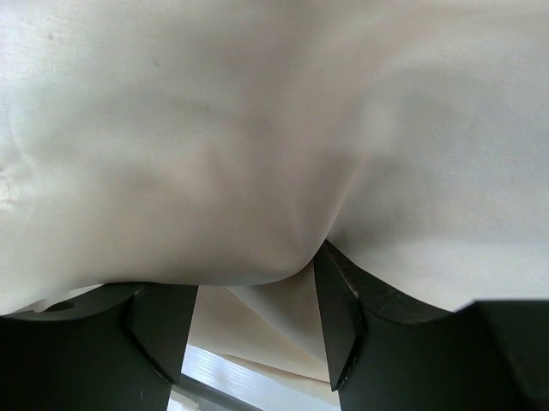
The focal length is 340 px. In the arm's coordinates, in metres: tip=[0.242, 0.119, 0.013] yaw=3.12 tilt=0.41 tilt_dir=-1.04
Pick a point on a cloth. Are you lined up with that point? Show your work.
Cloth: pixel (190, 141)
Where the gripper would land: (255, 246)
Offset right in the image ≈ -0.022 m
Offset up in the image ≈ 0.049 m
Image right, in the arm's axes = (cos(yaw), sin(yaw)) = (cos(3.12), sin(3.12)) = (-1.000, 0.022)
Image up, in the arm's axes = (-sin(yaw), cos(yaw)) = (-0.022, -1.000)
Move = offset right × image right + offset up × image up = -0.022 × (-1.000, 0.022) + 0.049 × (-0.022, -1.000) = (0.021, -0.049) m
New position = tip + move = (0.242, 0.119) + (0.021, -0.049) = (0.263, 0.070) m
Distance to move = √(0.021² + (-0.049)²) = 0.053 m
Lined up (within 0.02 m)? 0.053 ≥ 0.02, so no
